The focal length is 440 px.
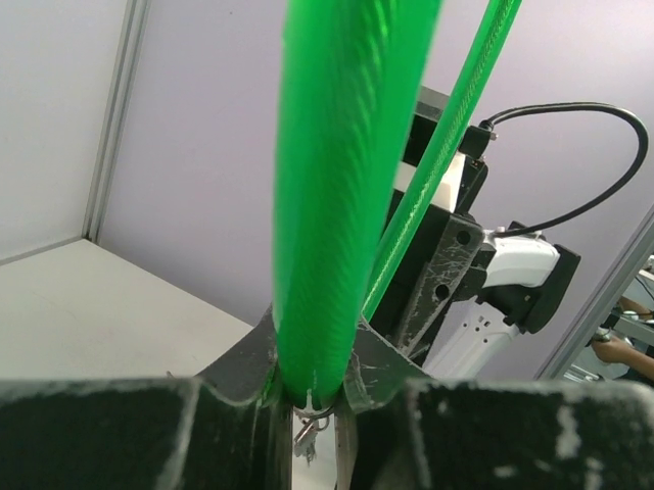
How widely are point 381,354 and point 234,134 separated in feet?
2.837

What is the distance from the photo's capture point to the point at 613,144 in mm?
742

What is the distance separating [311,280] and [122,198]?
104.2cm

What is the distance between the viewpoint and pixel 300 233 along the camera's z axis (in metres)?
0.064

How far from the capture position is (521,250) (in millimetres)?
467

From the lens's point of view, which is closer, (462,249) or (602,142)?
(462,249)

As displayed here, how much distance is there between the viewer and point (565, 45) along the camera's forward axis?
0.719 metres

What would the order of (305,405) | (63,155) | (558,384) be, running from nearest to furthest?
(558,384) < (305,405) < (63,155)

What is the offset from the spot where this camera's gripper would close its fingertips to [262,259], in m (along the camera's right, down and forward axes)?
(-0.137, 0.014, 0.802)

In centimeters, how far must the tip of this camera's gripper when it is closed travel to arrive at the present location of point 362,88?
10.5

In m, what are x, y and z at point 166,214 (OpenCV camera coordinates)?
(-0.361, -0.068, 0.977)

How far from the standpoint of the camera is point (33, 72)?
28.28 inches

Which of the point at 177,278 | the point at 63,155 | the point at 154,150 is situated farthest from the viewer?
the point at 177,278

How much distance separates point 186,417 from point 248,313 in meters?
0.979

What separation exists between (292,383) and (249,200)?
860 millimetres

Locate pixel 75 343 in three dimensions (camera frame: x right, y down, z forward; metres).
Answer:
(-0.405, 0.158, 0.693)

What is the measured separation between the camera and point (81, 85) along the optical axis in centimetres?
82.2

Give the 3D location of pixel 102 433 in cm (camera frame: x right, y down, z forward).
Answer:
(-1.6, 1.4, 3.2)

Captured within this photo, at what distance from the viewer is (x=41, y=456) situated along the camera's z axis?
3.1 cm

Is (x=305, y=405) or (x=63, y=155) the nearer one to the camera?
(x=305, y=405)

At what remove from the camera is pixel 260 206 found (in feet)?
3.027

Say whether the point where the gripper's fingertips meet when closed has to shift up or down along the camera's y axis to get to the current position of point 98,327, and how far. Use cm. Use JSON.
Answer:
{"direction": "down", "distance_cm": 12.4}

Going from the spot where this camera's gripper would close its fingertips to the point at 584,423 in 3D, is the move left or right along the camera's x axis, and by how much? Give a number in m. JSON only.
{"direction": "right", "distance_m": 0.023}

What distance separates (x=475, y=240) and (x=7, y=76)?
2.542 feet

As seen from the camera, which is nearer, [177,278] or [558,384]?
[558,384]

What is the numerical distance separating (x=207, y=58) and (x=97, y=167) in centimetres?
35.1

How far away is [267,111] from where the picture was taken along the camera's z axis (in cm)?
86.6
